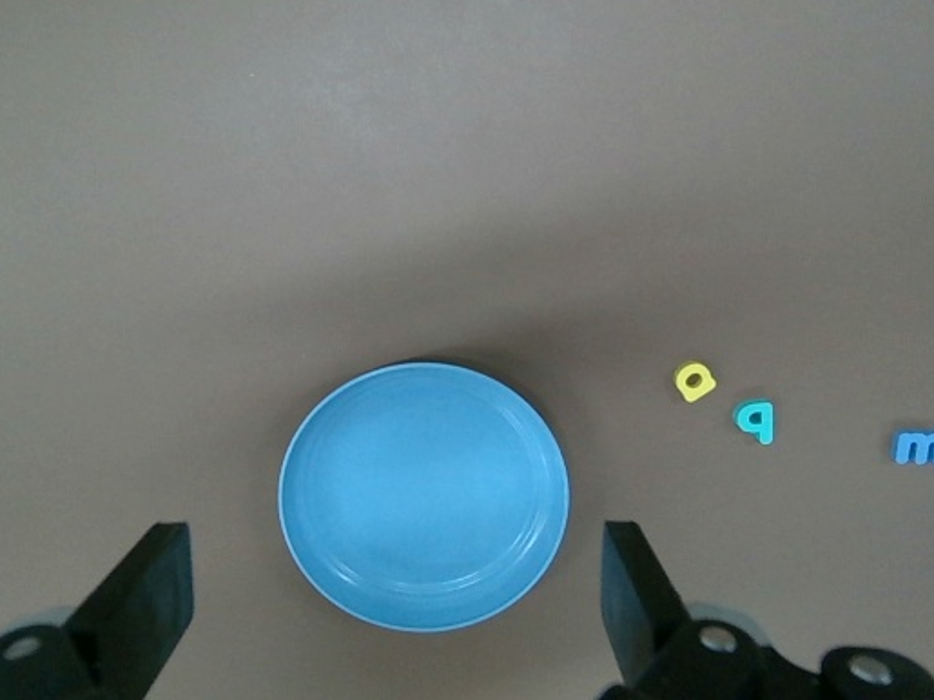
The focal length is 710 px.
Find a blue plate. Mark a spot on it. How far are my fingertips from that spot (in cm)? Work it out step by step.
Where the fingertips would meet: at (398, 538), depth ≈ 16.4 cm
Blue plate: at (427, 490), depth ≈ 49.5 cm
Forward = object depth - fingertip depth = 49.5 - 16.4 = 33.1 cm
Right of the fingertips ≈ -0.1 cm
Down from the fingertips ≈ 9.1 cm
Distance = sqrt(forward^2 + right^2 + down^2) = sqrt(33.1^2 + (-0.1)^2 + 9.1^2) = 34.3 cm
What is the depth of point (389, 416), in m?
0.49
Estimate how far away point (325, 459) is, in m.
0.49
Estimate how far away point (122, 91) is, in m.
0.45
